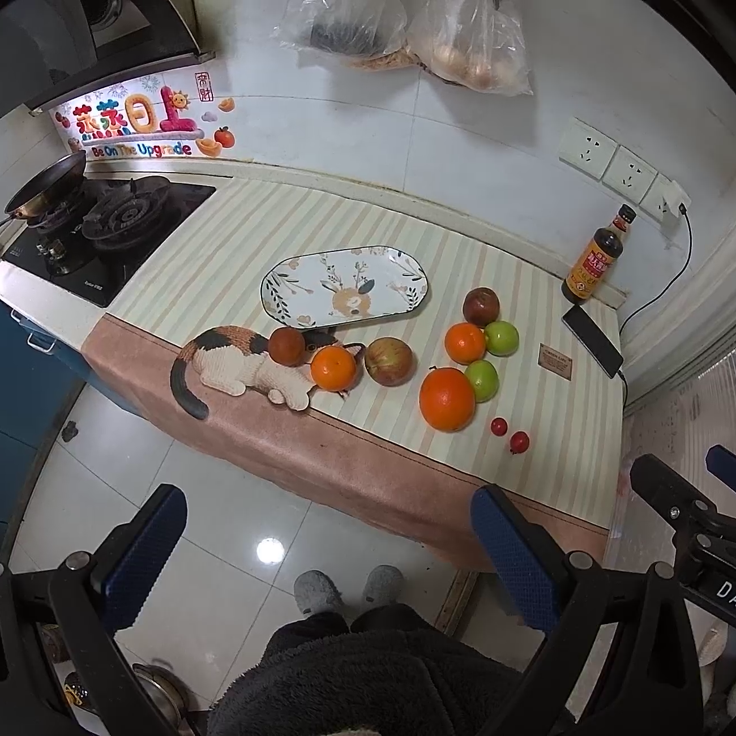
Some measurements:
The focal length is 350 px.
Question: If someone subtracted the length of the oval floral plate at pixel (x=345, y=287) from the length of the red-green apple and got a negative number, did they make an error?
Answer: no

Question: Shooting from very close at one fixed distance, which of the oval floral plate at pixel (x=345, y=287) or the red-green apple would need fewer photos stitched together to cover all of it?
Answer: the red-green apple

